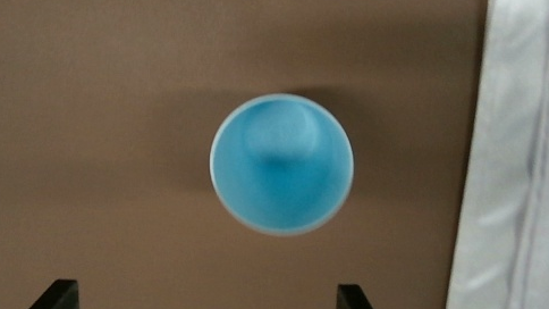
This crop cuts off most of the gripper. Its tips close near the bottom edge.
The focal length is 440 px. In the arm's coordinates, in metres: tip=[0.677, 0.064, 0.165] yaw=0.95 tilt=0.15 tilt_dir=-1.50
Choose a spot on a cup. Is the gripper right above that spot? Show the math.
Cup: at (281, 165)
Going straight down, the gripper lands at: (247, 181)
Offset right in the image ~ 0.026 m
Offset up in the image ~ 0.012 m
Image right, in the arm's axes = (cos(yaw), sin(yaw)) = (cos(0.95), sin(0.95)) = (0.582, 0.813)
Image up, in the arm's axes = (-sin(yaw), cos(yaw)) = (-0.813, 0.582)
Move = offset right * image right + offset up * image up = 0.026 * (0.582, 0.813) + 0.012 * (-0.813, 0.582) = (0.005, 0.028) m
Goal = tip + move = (0.677, 0.064) + (0.005, 0.028) = (0.682, 0.092) m
Distance to move = sqrt(0.005**2 + 0.028**2) = 0.028 m
Lined up (within 0.02 m)? 0.028 >= 0.02, so no
